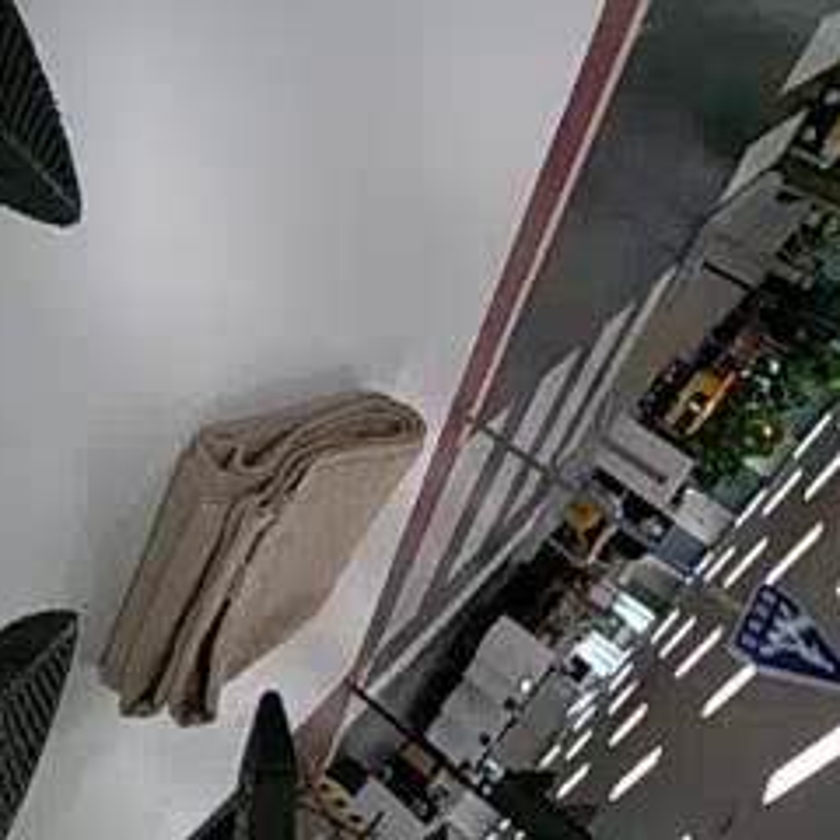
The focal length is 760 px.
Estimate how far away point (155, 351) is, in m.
0.31
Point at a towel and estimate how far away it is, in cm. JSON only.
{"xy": [253, 540], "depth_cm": 38.4}
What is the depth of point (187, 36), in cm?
23.3
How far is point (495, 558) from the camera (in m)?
6.51
